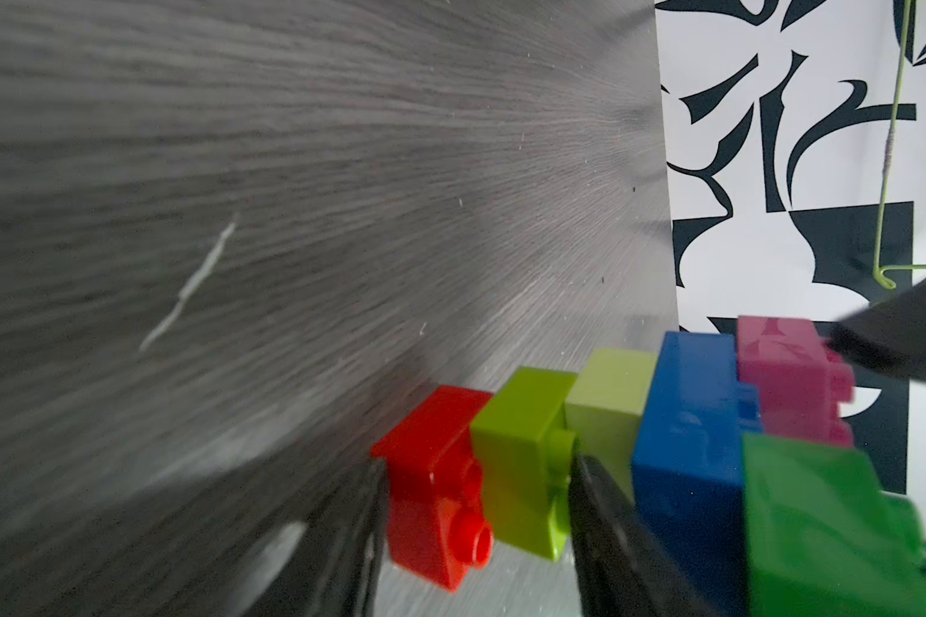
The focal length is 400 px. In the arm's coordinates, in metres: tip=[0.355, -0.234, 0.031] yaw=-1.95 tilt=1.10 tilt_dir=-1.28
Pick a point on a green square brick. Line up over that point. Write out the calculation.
Green square brick: at (861, 564)
Where the gripper would land: (462, 487)
Error right in the picture ≈ -0.007 m, ignoring height (the point only appears right of the landing spot because of the viewpoint)
Error up in the picture ≈ 0.008 m, ignoring height (the point only appears below the landing spot because of the viewpoint)
Picture right, in the arm's axes = (cos(yaw), sin(yaw)) = (cos(-1.95), sin(-1.95)) = (-0.370, -0.929)
Picture up, in the arm's axes = (-sin(yaw), cos(yaw)) = (0.929, -0.370)
Move = error right · picture right + error up · picture up = -0.007 · (-0.370, -0.929) + 0.008 · (0.929, -0.370) = (0.010, 0.004) m
New position = tip + move = (0.355, -0.234) + (0.010, 0.004) = (0.365, -0.230) m
Distance to move = √(0.010² + 0.004²) = 0.011 m
Lined up before the move (within 0.02 m)? 0.011 < 0.02, so yes
